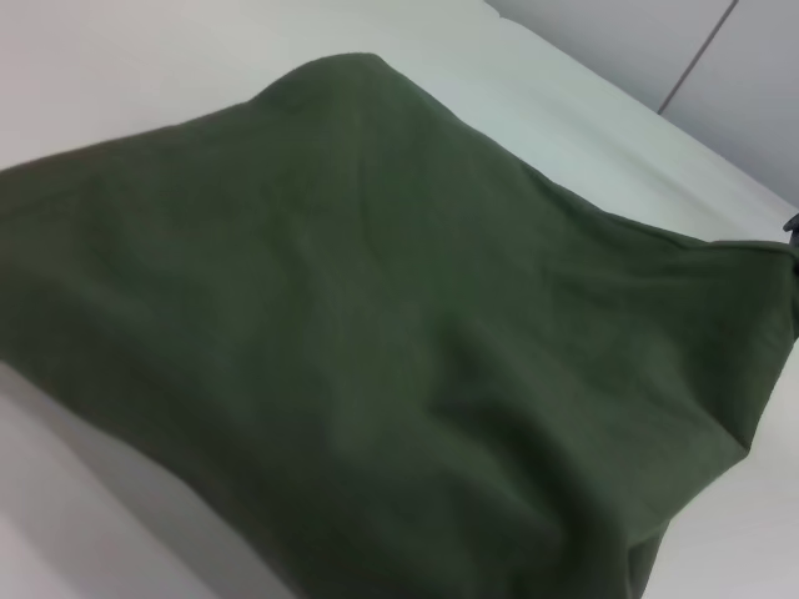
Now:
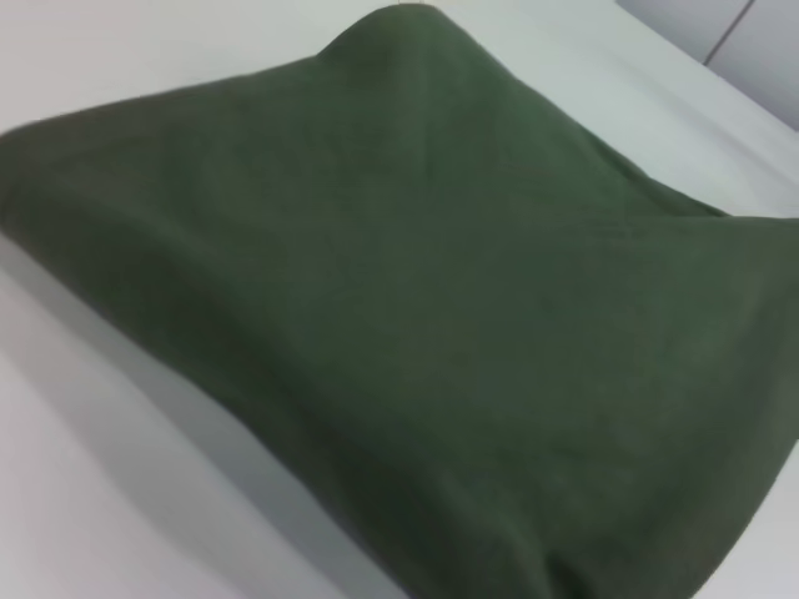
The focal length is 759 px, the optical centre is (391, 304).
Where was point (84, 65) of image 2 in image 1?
[18, 122]
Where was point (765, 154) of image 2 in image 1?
[722, 199]
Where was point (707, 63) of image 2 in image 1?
[661, 110]
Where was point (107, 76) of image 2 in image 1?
[43, 133]
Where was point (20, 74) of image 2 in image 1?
out of view
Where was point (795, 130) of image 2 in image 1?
[751, 175]
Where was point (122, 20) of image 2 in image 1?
[63, 77]
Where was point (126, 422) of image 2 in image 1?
[39, 503]
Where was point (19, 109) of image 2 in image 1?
out of view
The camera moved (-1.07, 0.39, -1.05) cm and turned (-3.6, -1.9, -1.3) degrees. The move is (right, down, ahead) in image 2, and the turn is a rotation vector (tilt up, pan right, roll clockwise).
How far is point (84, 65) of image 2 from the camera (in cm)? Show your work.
Same point in image 1: (18, 122)
Lens distortion: small
Without the rotation = (18, 122) rotated by (3.6, 1.9, 1.3) degrees = (47, 66)
Disparity in x = 47 - 84 = -37 px
Pixels from centre = 47 - 391 = -344 px
Depth = (focal length · move right - pixels from centre · move ahead) / disparity = (759 · (-1.07) - (-344) · (-1.05)) / (-37) = (-812.13 - 361.2) / (-37) = -1173.33 / (-37) = 31.7 cm
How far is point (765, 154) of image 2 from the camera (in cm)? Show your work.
Same point in image 1: (722, 199)
Lens distortion: small
Without the rotation = (722, 199) rotated by (3.6, 1.9, 1.3) degrees = (759, 156)
Disparity in x = 759 - 765 = -6 px, too small to triangulate
Depth by eye ≈ 65.8 cm
